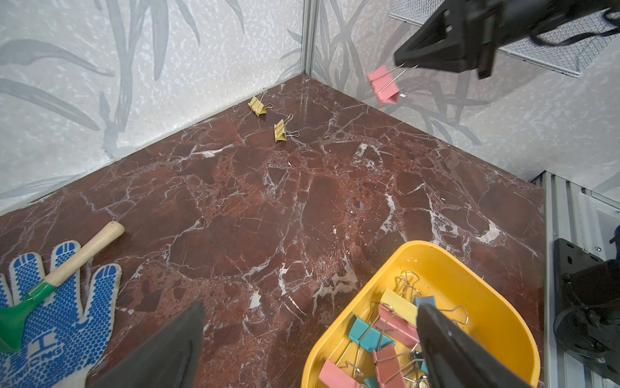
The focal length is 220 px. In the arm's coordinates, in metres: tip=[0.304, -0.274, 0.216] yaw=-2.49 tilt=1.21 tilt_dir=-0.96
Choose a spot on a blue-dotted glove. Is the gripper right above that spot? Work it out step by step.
Blue-dotted glove: at (65, 338)
Where the gripper would land: (291, 370)
Offset right in the image ≈ -0.249 m
Offset up in the image ≈ 0.024 m
Image right, in the arm's axes = (cos(yaw), sin(yaw)) = (cos(-2.49), sin(-2.49)) = (-0.795, -0.606)
Image up, in the arm's axes = (-sin(yaw), cos(yaw)) = (0.606, -0.795)
Move = offset right × image right + offset up × image up = -0.249 × (-0.795, -0.606) + 0.024 × (0.606, -0.795) = (0.212, 0.132) m
Target = tip + move = (0.304, -0.274) + (0.212, 0.132) = (0.516, -0.142) m
Distance to move = √(0.212² + 0.132²) = 0.250 m
Lined up (within 0.02 m)? 0.250 ≥ 0.02, so no
